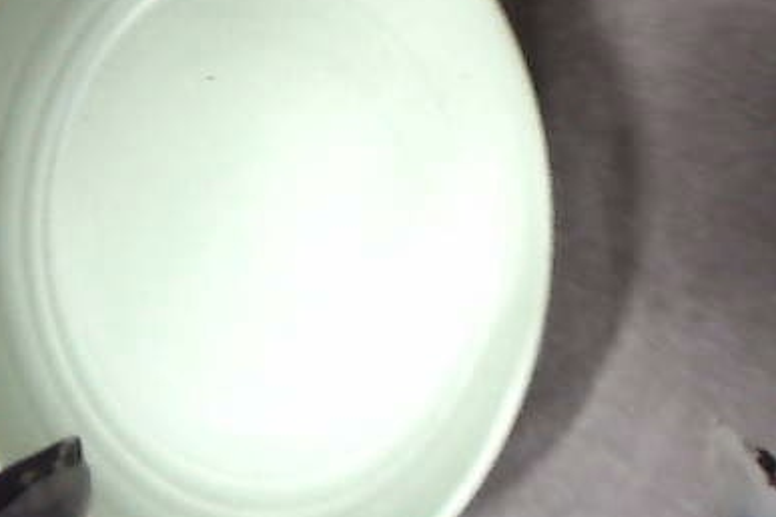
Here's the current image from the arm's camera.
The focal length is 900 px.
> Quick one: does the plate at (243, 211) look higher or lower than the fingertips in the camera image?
higher
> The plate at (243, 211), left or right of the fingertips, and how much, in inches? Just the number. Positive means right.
-1.8
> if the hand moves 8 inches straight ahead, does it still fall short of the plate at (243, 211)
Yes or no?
no
